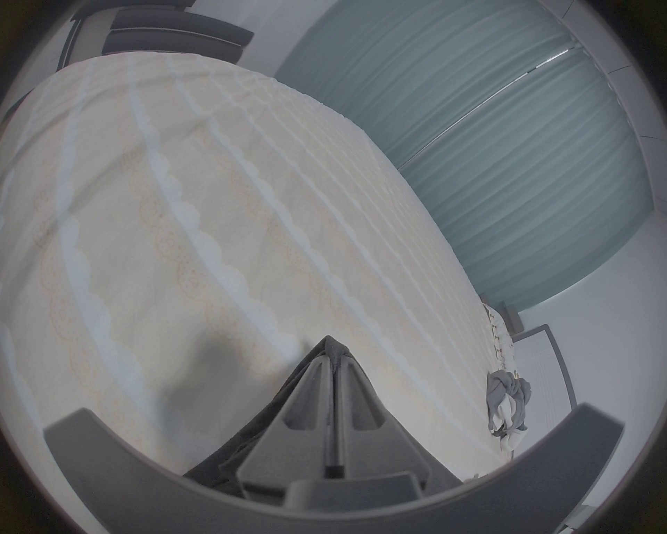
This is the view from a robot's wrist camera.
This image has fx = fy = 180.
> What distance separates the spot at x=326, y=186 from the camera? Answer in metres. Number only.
0.248
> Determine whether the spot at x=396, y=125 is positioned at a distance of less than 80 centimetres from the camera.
No.
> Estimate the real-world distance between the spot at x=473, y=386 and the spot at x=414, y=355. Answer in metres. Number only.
0.318
